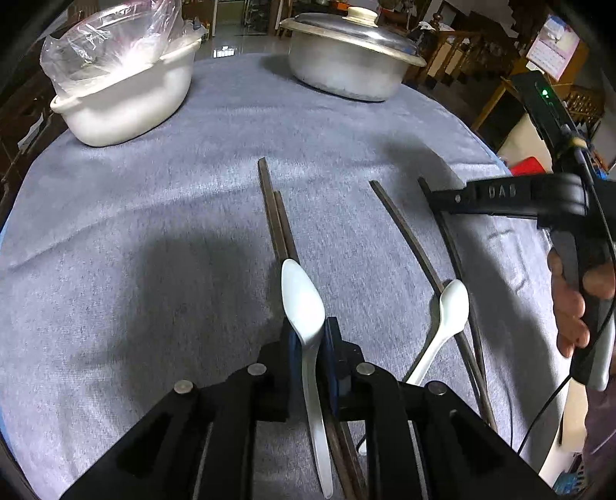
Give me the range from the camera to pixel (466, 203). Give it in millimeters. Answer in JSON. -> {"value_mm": 148}
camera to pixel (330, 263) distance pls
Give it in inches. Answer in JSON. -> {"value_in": 5.9}
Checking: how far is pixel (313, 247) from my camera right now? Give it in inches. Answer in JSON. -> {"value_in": 6.0}
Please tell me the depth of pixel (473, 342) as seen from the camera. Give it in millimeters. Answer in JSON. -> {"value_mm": 148}
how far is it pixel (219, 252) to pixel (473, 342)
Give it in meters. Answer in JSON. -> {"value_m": 0.200}
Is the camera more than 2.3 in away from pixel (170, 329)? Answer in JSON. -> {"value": true}
